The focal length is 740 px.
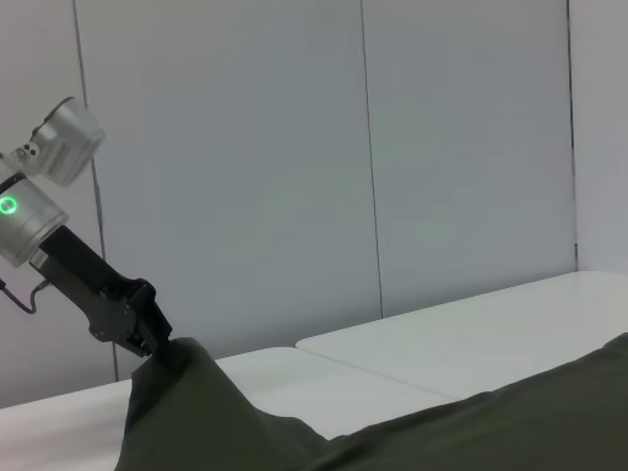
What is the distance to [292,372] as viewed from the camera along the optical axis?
2.736ft

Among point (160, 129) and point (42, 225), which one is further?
point (160, 129)

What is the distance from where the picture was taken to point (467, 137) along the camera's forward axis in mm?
1151

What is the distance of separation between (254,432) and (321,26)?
59.6 centimetres

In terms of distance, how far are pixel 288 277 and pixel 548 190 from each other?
49.6 cm

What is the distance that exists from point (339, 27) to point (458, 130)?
0.832 ft

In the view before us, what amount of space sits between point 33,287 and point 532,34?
840 millimetres

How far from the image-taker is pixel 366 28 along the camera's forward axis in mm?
1044

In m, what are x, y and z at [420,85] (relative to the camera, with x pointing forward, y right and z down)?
(1.098, 0.156, -0.222)

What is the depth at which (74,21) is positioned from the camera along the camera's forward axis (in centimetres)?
85.1

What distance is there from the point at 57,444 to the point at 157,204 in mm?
336

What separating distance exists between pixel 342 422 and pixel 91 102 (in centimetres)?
47.7

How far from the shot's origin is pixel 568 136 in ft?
4.093

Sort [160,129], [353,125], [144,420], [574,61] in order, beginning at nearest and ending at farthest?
[144,420], [160,129], [353,125], [574,61]

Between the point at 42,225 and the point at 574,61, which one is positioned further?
the point at 574,61

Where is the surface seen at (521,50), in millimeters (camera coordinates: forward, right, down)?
(1183, 328, -292)

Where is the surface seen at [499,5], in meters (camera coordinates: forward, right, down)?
(1.154, 0.286, -0.355)

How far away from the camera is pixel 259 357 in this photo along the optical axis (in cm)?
90.8

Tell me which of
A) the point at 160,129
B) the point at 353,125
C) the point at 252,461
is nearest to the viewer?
the point at 252,461

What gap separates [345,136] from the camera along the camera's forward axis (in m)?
1.044

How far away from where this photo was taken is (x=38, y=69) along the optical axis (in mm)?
836

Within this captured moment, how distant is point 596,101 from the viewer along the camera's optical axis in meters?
1.204

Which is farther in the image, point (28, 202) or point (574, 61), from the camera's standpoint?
point (574, 61)
